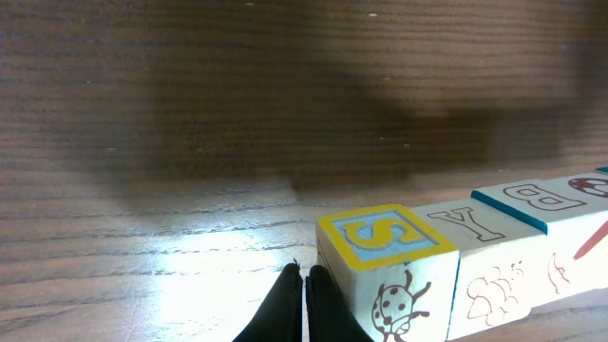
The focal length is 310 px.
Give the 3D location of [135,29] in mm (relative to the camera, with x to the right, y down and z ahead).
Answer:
(-60, -50, 107)

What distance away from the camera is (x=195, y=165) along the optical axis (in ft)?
0.398

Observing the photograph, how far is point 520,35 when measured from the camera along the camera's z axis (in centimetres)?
14.8

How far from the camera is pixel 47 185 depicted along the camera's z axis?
0.110 metres

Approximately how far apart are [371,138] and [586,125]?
132mm

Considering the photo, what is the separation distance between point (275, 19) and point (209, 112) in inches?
1.73

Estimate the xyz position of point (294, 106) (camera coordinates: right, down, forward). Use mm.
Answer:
(-5, -27, 127)

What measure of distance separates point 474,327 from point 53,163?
0.149 meters

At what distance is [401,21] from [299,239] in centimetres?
10.5

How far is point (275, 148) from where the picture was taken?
12.8cm

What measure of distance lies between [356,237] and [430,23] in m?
0.106

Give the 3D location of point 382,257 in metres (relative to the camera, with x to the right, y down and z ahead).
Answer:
(0.019, 0.021, 0.077)

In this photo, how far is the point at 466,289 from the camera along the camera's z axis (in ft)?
0.277

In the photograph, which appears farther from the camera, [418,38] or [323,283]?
[418,38]

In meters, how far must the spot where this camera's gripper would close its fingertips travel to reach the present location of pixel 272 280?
0.050

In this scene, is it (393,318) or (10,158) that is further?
(10,158)

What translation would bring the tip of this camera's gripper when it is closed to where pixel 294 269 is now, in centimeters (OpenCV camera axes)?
(-0.2, -0.6, -0.7)

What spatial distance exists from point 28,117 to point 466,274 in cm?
14.7

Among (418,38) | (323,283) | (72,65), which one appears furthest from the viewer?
(418,38)

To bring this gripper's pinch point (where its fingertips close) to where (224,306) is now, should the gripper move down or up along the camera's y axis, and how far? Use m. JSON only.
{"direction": "down", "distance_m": 0.026}

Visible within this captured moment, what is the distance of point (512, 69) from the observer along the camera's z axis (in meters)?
0.150

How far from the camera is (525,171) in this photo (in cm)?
16.6

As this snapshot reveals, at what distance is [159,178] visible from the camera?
119mm

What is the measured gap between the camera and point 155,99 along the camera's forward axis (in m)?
0.113

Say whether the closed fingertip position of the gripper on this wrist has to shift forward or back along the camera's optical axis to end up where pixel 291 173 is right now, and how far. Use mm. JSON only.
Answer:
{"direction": "forward", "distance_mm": 37}

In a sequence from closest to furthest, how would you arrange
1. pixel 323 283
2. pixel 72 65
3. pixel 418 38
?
pixel 323 283 < pixel 72 65 < pixel 418 38

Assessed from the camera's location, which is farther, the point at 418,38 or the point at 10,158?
the point at 418,38
